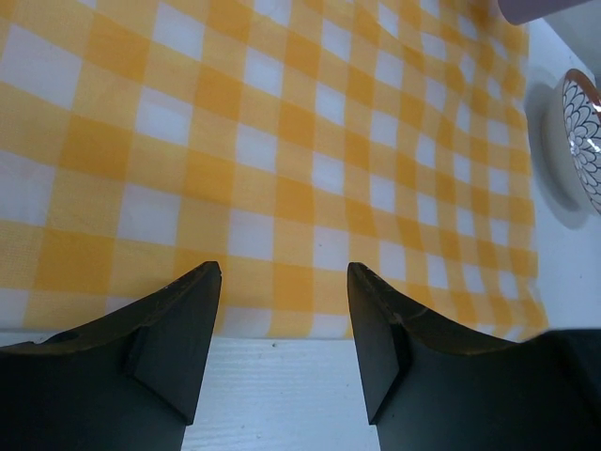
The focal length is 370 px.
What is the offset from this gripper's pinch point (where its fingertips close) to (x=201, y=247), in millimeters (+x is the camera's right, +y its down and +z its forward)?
(-43, -8, 29)

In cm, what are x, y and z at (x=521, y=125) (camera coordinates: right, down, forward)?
(23.4, -11.3, 39.0)

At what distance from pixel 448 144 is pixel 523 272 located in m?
0.145

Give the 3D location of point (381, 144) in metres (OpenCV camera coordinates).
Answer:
(0.058, -0.064, 0.271)

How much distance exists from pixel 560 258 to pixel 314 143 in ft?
1.255

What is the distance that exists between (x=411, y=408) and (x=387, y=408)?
0.065 feet

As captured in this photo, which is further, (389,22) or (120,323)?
(389,22)

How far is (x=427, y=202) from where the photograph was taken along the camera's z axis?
11.60 inches

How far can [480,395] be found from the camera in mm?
51

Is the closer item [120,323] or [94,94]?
[120,323]

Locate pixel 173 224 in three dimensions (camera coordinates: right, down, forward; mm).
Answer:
(-61, -3, 173)

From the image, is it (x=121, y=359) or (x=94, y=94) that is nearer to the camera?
(x=121, y=359)

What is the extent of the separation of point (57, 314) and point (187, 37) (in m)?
0.149

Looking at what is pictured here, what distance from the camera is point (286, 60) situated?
23.1 cm

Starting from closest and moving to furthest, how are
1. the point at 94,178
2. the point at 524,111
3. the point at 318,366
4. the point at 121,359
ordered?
the point at 121,359 < the point at 94,178 < the point at 318,366 < the point at 524,111

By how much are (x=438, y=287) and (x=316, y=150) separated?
0.458 feet

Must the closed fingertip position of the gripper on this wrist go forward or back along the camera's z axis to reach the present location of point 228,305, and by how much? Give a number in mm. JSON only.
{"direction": "forward", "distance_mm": 28}

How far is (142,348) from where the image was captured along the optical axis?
0.075 m

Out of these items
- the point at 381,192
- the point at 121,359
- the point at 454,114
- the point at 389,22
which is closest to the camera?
the point at 121,359

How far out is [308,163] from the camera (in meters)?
0.228

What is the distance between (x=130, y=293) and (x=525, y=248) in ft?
1.165

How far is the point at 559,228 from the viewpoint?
1.494 ft

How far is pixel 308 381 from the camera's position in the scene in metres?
0.214

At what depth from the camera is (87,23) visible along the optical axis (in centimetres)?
16.1

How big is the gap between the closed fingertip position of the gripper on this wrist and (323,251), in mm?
73

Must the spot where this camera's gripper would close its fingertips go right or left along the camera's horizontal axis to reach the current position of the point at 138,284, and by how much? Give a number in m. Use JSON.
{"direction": "left", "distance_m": 0.065}

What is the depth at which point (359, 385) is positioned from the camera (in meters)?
0.235
